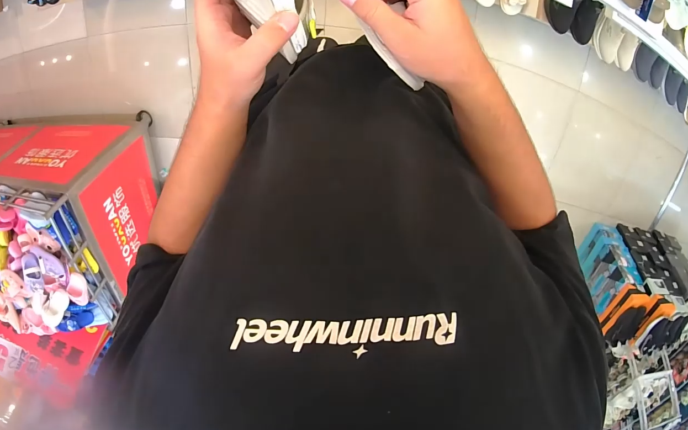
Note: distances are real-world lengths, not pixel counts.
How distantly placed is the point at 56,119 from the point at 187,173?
183.7cm

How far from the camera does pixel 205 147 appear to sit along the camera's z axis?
0.287 metres

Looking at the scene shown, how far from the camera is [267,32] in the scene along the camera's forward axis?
0.705ft

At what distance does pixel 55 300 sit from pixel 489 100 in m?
1.546

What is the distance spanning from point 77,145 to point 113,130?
0.197m

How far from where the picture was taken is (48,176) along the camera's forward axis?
96.1cm

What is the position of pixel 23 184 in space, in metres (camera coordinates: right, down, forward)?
(-1.283, -0.143, 0.916)

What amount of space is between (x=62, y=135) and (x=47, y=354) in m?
1.169

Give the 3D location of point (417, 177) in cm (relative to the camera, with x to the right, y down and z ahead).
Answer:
(5.1, -2.6, 23.0)

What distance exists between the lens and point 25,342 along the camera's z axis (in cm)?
109.1

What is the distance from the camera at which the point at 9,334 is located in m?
1.073

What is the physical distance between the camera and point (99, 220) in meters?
1.130

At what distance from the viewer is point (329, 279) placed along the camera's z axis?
18.4 centimetres

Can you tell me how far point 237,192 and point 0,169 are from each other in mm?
1703

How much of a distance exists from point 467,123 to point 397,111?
64mm

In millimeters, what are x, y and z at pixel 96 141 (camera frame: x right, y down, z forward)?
(-1061, -341, 1172)

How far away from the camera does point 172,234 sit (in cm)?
32.6

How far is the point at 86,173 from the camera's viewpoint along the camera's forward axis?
103.3 centimetres
